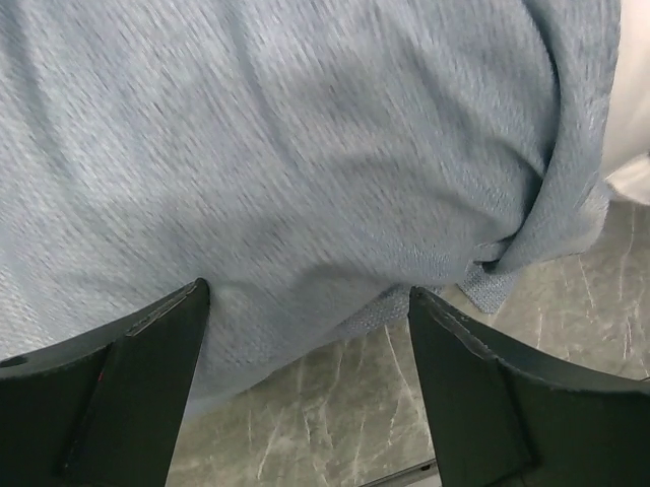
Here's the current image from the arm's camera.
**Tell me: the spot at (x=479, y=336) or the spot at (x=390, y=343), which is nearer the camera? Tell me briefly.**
It looks like the spot at (x=479, y=336) is nearer.

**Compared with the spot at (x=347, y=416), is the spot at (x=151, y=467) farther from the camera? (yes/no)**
no

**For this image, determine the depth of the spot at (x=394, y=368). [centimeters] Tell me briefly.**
Roughly 31.5 cm from the viewpoint.

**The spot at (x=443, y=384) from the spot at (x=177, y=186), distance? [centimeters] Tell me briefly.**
About 10.7 cm.

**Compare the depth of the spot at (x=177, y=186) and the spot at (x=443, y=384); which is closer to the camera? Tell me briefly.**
That would be the spot at (x=443, y=384).

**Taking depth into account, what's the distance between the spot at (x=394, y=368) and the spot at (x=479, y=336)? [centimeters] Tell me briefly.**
Just about 23.2 cm.

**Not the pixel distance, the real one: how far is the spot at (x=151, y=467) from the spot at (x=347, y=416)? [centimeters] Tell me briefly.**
The distance is about 22.1 cm.

